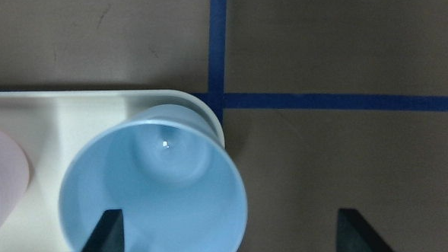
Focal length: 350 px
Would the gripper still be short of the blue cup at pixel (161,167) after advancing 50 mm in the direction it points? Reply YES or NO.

YES

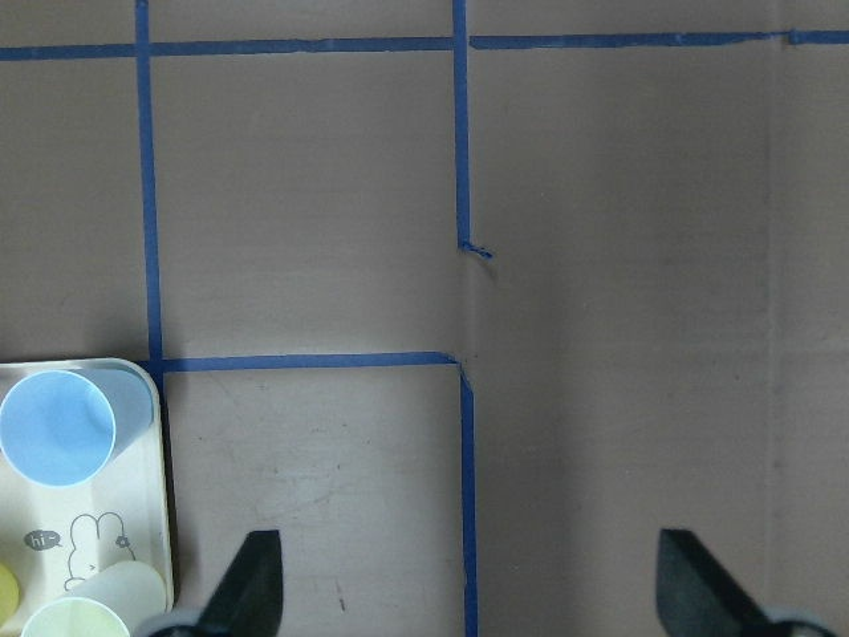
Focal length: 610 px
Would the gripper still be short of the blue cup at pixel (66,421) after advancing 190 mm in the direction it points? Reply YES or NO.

YES

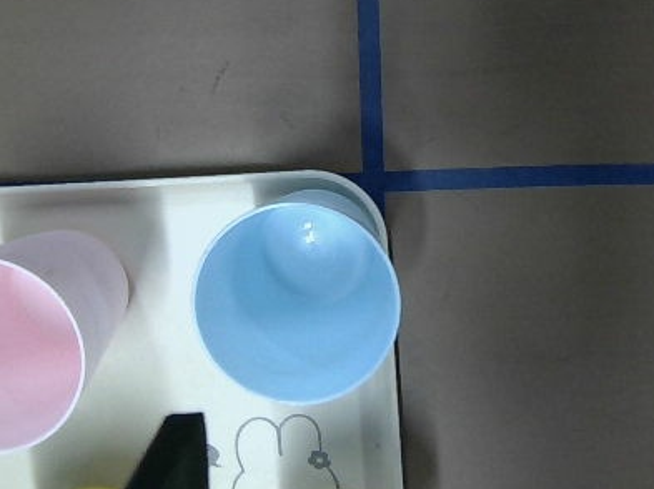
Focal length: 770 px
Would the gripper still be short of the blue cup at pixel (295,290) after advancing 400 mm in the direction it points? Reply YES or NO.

NO

